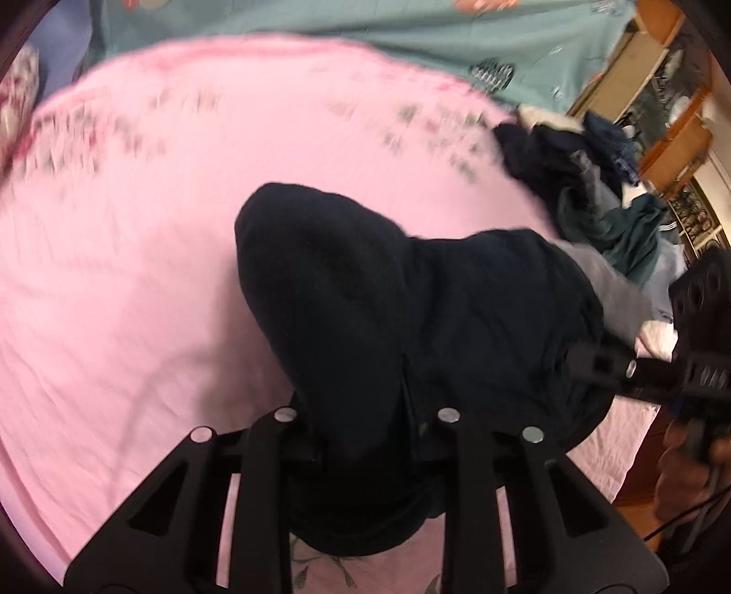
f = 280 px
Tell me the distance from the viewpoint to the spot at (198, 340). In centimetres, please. 15.7 cm or so.
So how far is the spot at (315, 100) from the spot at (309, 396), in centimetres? Around 35.0 cm, point to point.
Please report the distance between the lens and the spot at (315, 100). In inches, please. That's 11.7 in.
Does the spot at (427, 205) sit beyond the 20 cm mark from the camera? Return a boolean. true
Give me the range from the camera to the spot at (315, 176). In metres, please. Roughly 0.246 m.
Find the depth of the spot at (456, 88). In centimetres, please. Looks like 45.5 cm.
